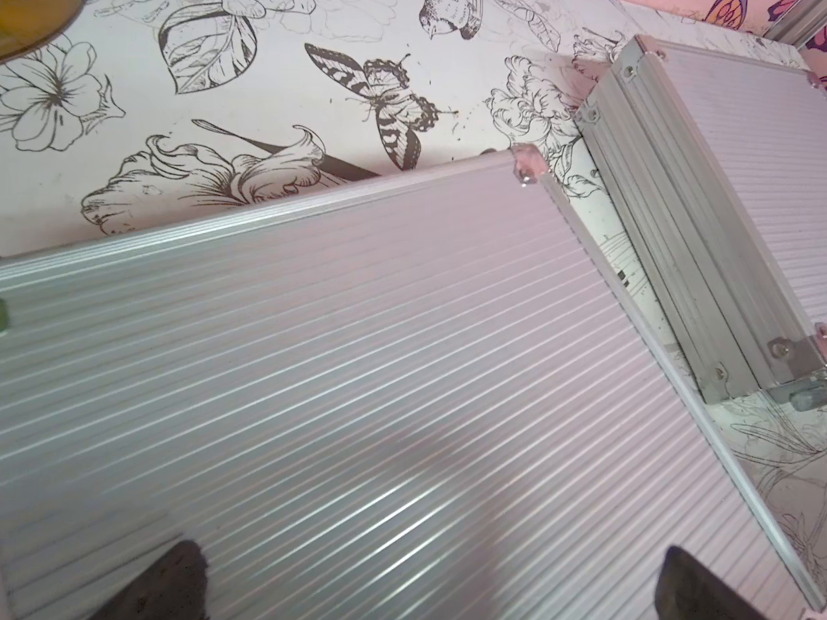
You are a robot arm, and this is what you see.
- Tell me the distance from the camera to the case at 360,383. Measure in centimeters.
- 13.1 cm.
- For the case at 360,383, give the up-or-down offset from the gripper's boresight in the wrist image. Measure in centimeters.
- 1.2 cm up.
- Does the case at 360,383 appear on the right-hand side relative to the gripper? Return a boolean.
- False
